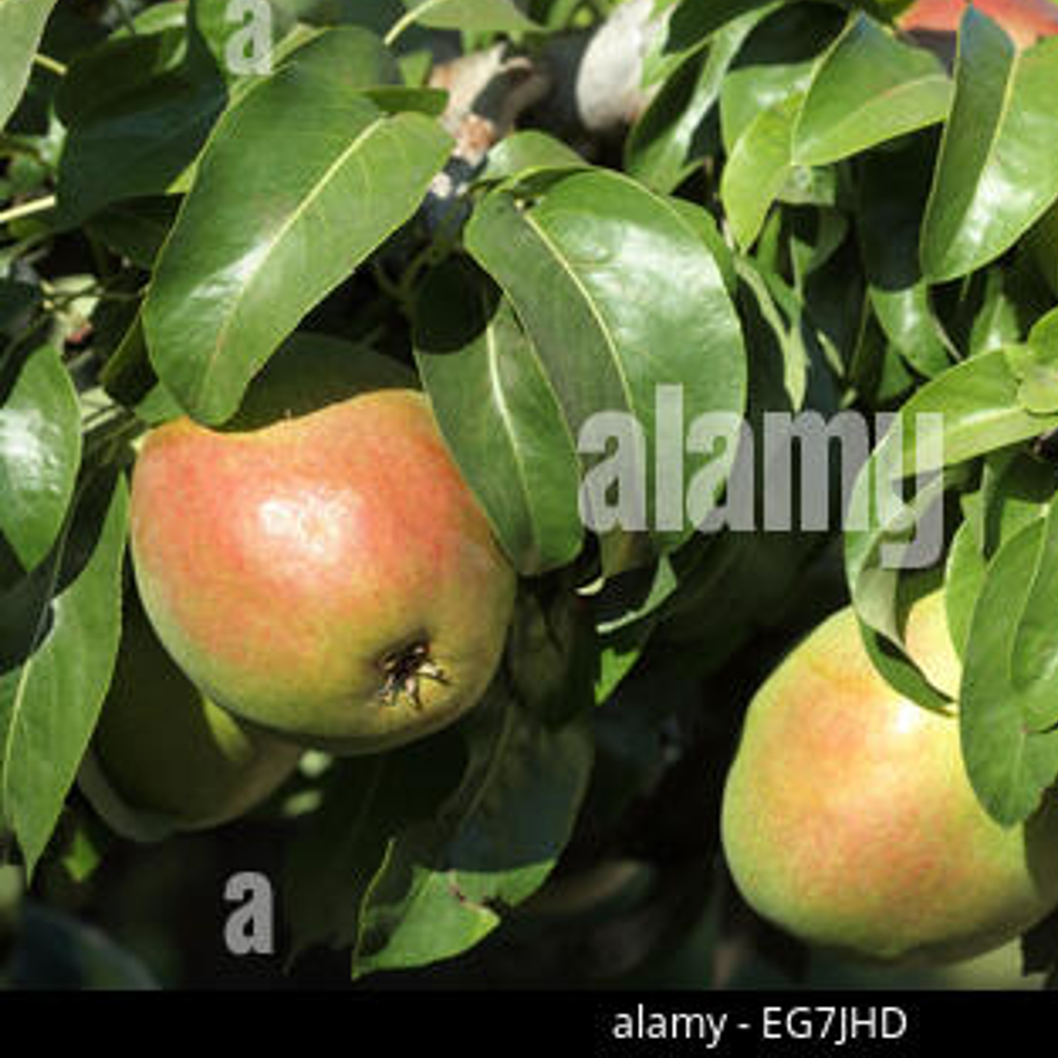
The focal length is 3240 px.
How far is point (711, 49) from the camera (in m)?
0.69
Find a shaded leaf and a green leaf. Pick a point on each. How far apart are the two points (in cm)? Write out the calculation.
Shaded leaf: at (278, 228), depth ≈ 61.5 cm
Green leaf: at (623, 326), depth ≈ 62.9 cm
Offset across the image ≈ 6.7 cm
Depth offset = 62.9 − 61.5 = 1.4 cm
Straight-line distance = √(offset across the image² + depth offset²) = √(6.7² + 1.4²) = 6.8 cm
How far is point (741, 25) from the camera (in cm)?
69.1
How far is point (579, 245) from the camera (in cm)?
63.8
